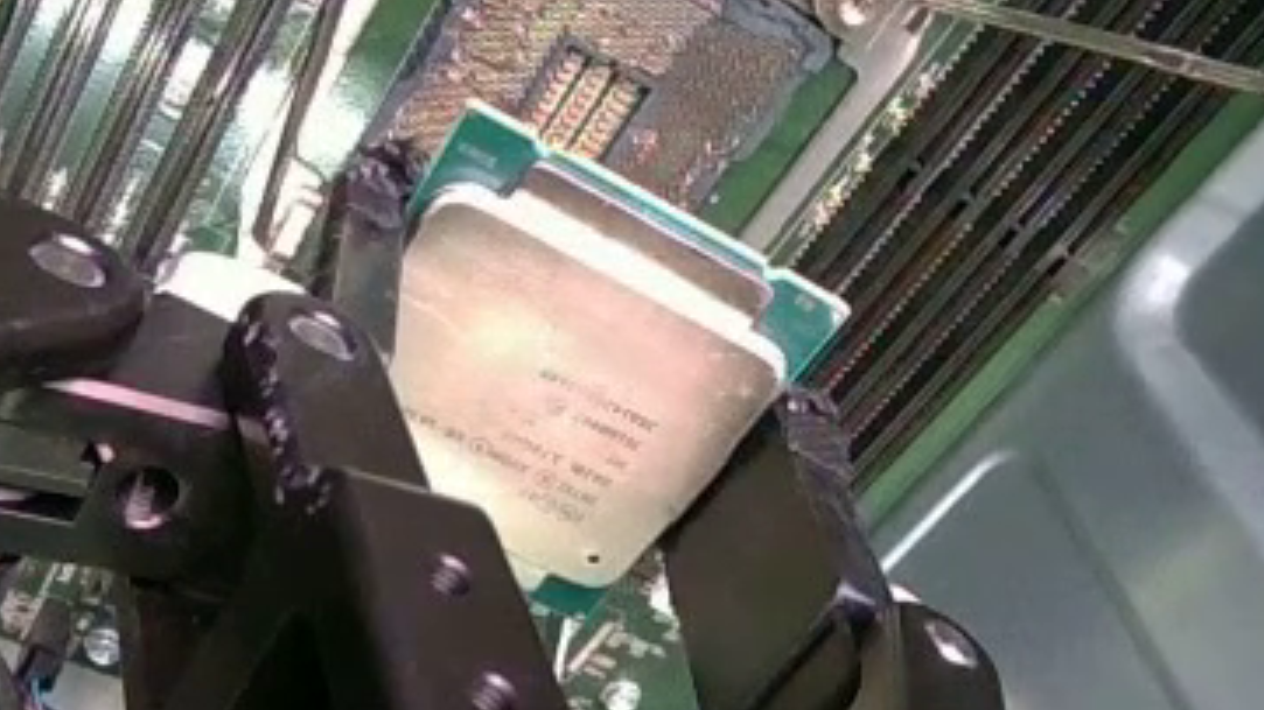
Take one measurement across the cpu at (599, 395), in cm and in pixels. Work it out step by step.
Real span ≈ 4.1 cm
Edges: (400, 276), (718, 467)
Span in pixels = √((718 - 400)² + (467 - 276)²) = 371 px
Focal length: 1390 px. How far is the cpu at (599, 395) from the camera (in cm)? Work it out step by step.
Distance = focal length · real span / span in pixels = 1390 · 4.1 / 371 = 15.4 cm
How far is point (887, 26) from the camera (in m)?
0.194
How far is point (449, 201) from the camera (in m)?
0.135
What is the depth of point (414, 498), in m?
0.094
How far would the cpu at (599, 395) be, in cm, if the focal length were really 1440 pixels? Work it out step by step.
Distance = focal length · real span / span in pixels = 1440 · 4.1 / 371 = 15.9 cm
